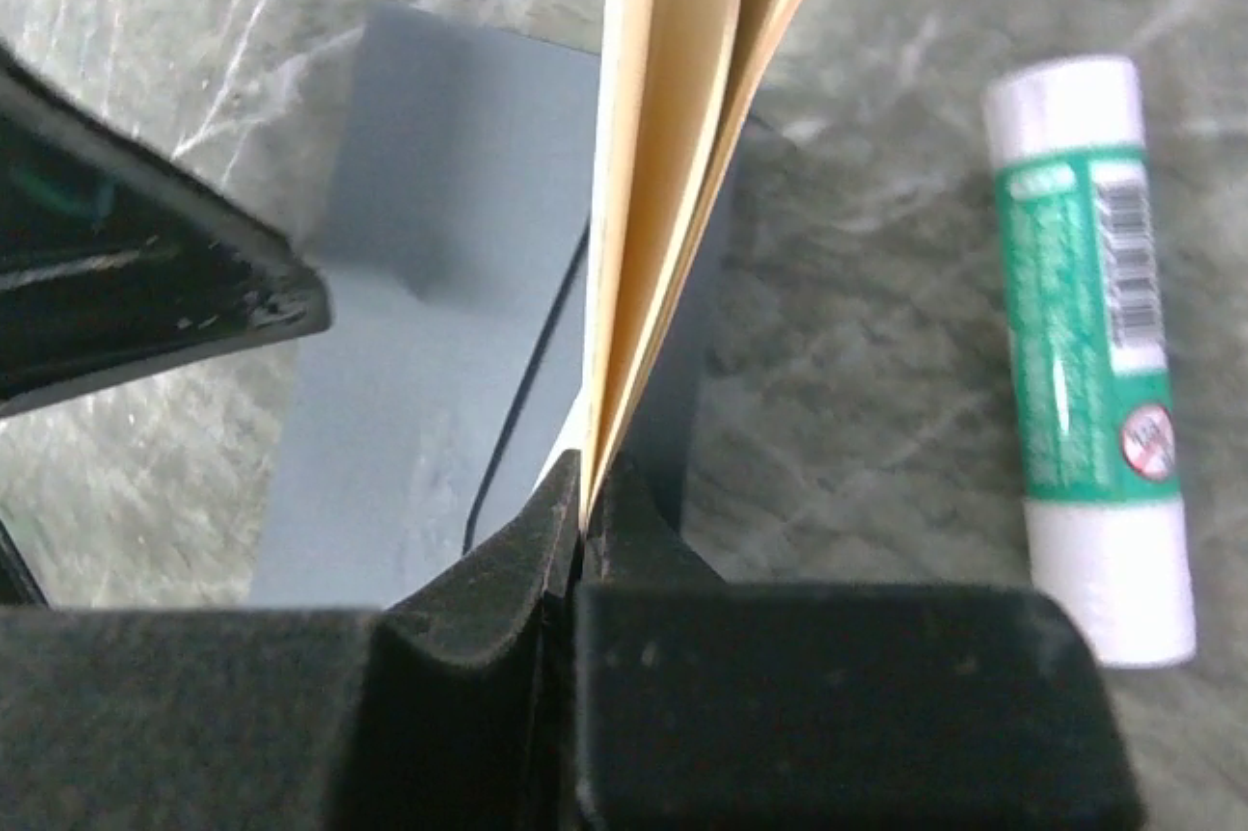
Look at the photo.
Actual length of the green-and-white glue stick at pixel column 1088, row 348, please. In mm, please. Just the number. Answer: 82
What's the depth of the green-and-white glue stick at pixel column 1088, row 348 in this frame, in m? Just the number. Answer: 0.111
